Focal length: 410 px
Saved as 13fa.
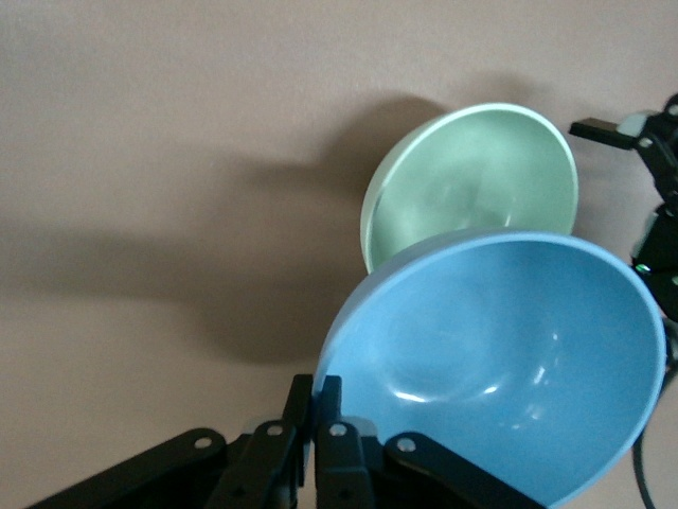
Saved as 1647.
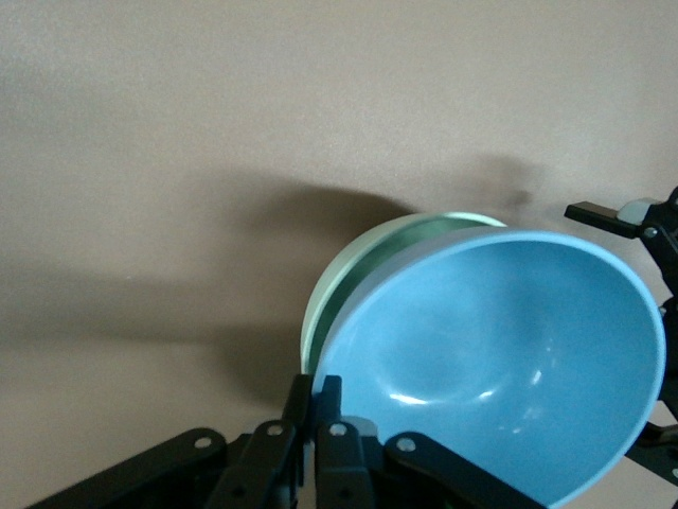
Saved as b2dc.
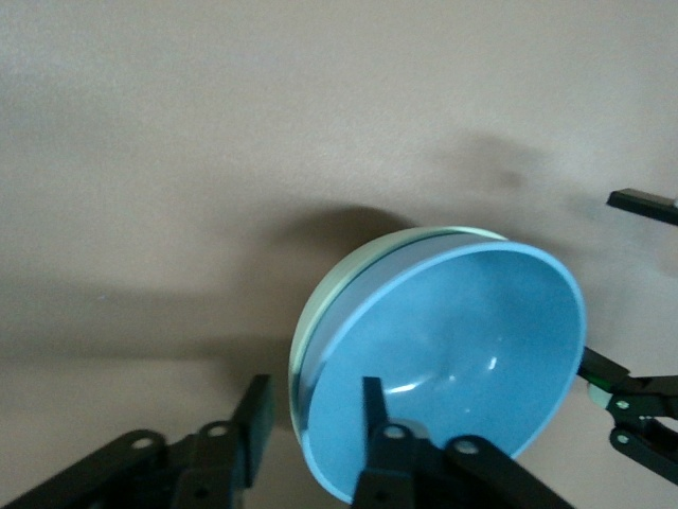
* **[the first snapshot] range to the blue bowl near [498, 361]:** 0.202 m
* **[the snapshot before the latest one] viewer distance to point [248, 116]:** 0.192 m
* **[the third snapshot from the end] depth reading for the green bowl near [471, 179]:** 0.260 m
